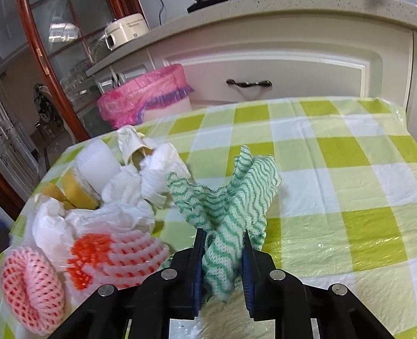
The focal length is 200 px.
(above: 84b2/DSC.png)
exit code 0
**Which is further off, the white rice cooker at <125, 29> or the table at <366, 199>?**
The white rice cooker

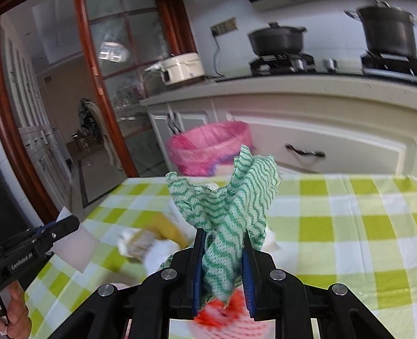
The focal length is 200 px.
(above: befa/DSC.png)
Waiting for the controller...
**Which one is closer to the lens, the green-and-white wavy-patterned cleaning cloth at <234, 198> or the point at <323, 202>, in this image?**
The green-and-white wavy-patterned cleaning cloth at <234, 198>

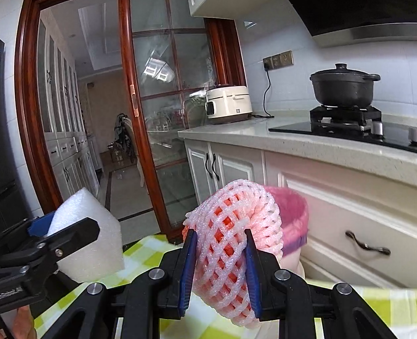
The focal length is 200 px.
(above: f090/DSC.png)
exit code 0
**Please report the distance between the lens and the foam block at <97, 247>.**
About 13.8cm

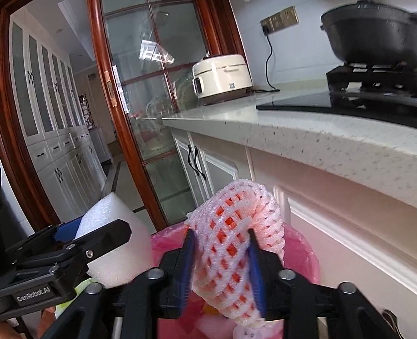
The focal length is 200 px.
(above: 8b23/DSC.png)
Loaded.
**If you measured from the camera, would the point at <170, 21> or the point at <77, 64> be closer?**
The point at <170, 21>

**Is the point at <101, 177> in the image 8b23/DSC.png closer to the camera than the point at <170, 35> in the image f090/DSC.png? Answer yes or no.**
No

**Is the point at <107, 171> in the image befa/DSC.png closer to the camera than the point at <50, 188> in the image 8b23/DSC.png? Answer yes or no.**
No

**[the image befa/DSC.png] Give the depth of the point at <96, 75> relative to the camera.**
About 118.9cm

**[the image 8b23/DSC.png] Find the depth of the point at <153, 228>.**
About 157.2cm

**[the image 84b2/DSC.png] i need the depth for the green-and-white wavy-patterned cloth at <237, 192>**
About 12.4cm

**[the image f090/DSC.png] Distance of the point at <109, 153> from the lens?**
About 502.4cm

